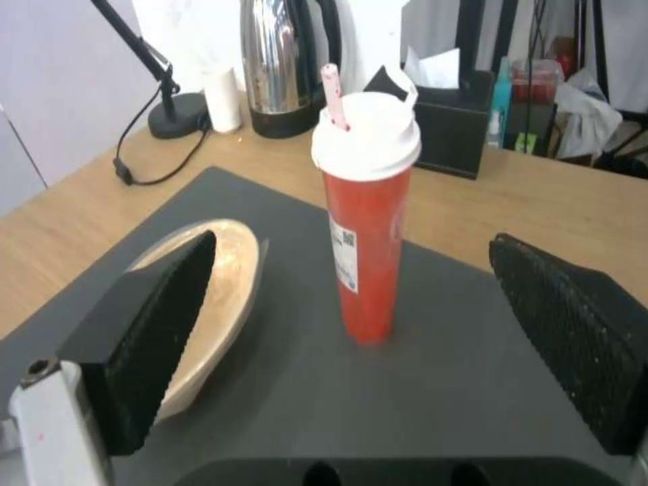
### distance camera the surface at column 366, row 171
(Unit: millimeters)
239 mm

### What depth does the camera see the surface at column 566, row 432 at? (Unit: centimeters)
29.2 cm

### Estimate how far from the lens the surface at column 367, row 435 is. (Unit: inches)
12.0 in

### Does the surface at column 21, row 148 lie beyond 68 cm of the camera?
Yes

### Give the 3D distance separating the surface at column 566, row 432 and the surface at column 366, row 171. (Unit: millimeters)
257 mm

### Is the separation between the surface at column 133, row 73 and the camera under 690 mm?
No

